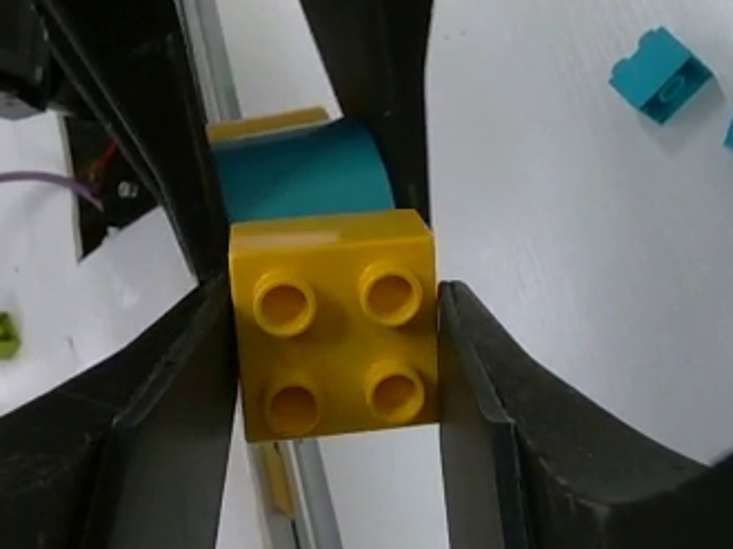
Query: From this vantage point, how far off is point [7, 443]? (in cm) Don't use digits.
Result: Eight centimetres.
Query: From this vantage point, how far off is point [565, 61]? (in cm) Don't use digits.
Result: Forty-one centimetres.
Query: From this vantage point, how far off is point [320, 283]? (in cm) Don't use digits.
Result: Thirteen centimetres.
Query: From this vantage point, how far off is point [709, 176]? (in cm) Don't use digits.
Result: Thirty-six centimetres.
Query: From this vantage point, how far off is point [491, 443]? (in cm) Don't use digits.
Result: Eight centimetres.
